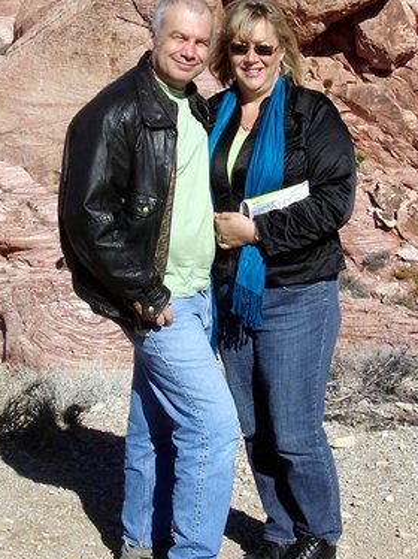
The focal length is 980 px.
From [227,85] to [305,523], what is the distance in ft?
5.68

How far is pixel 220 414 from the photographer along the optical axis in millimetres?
3471

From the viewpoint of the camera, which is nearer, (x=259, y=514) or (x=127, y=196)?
(x=127, y=196)

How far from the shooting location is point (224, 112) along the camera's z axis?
3.62 m

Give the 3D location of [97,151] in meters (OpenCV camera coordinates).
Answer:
(-0.36, -0.42, 3.20)

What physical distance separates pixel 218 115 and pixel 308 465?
1350mm

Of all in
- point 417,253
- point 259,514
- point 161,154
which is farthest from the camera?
point 417,253

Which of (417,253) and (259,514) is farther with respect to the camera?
(417,253)

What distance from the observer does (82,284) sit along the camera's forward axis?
3.43 m

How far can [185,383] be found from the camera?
11.3 ft

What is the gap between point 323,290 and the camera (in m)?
3.65

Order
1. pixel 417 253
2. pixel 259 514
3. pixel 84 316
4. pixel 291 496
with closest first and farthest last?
pixel 291 496 → pixel 259 514 → pixel 84 316 → pixel 417 253

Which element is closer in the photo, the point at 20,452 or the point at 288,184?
the point at 288,184

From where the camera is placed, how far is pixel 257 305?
3.58 metres

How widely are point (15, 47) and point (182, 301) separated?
1531 cm

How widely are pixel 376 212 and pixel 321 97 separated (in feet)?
35.7

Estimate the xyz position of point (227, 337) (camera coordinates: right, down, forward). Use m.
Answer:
(0.07, 0.22, 3.82)

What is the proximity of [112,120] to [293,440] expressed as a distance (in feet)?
4.51

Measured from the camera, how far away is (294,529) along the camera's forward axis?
154 inches

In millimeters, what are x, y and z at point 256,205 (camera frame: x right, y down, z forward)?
(168, -264, 3500)

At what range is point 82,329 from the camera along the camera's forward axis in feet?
33.2

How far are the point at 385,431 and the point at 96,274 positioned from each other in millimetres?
2890

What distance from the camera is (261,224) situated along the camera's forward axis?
3469 mm
